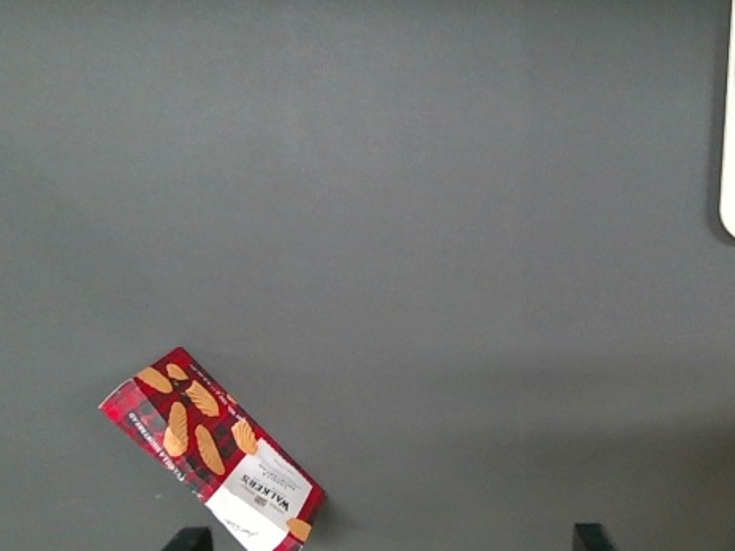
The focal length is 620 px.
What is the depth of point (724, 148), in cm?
56.7
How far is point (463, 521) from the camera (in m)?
0.65
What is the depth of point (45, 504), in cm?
65.0
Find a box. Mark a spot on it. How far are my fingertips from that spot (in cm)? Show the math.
Where the fingertips would meet: at (388, 531), depth ≈ 16.3 cm
Box: at (173, 409), depth ≈ 54.6 cm
Ahead = object depth - fingertip depth = 54.6 - 16.3 = 38.3 cm
Right of the fingertips ≈ -22.0 cm
Down from the fingertips ≈ 1.4 cm
Total distance = sqrt(ahead^2 + right^2 + down^2) = sqrt(38.3^2 + (-22.0)^2 + 1.4^2) = 44.2 cm
